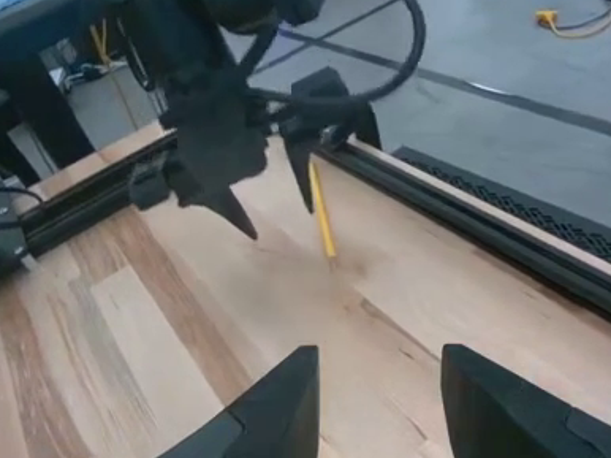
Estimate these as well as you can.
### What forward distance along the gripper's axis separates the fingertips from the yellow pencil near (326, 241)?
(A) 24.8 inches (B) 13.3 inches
(B)

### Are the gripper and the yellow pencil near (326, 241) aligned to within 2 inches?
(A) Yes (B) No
(B)

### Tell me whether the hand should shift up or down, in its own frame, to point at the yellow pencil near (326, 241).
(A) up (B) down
(B)

